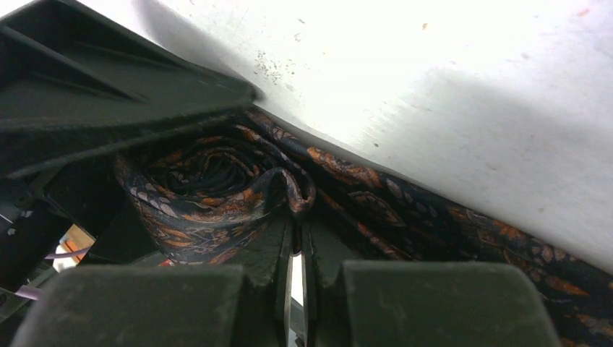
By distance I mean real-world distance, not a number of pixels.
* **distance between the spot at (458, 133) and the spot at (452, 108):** 0.3 in.
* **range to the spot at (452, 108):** 2.8 in.
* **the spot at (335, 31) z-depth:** 3.1 in.
